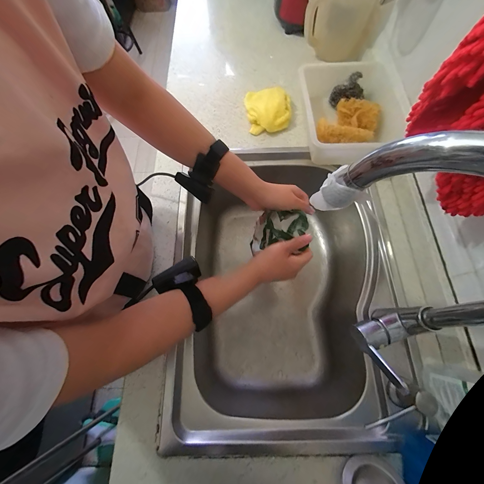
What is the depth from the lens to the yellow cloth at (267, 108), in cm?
56.3
